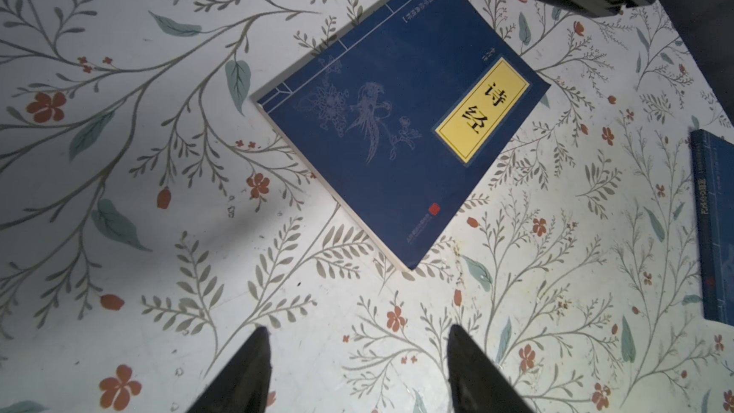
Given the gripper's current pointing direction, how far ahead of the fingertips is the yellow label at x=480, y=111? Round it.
Roughly 0.15 metres.
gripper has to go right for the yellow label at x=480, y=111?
Yes.
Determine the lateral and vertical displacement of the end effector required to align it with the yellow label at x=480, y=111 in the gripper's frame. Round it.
Right by 0.09 metres; up by 0.03 metres.
